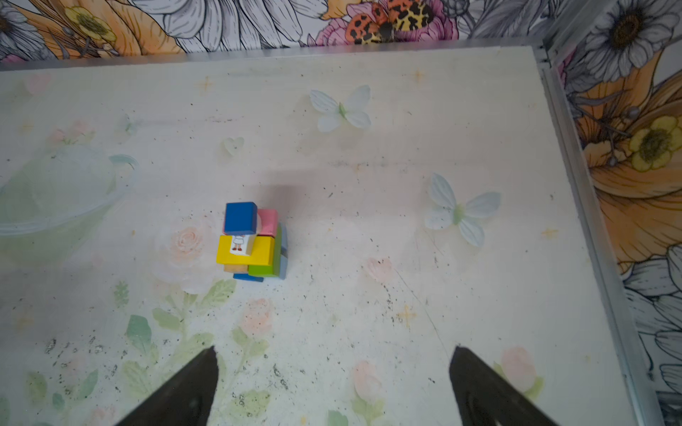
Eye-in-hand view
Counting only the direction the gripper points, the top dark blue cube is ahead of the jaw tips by seventeen centimetres.
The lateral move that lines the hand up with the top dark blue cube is ten centimetres to the left.
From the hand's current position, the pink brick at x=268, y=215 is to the left.
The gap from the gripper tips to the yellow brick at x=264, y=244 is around nineteen centimetres.
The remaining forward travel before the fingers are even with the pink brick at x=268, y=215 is nineteen centimetres.
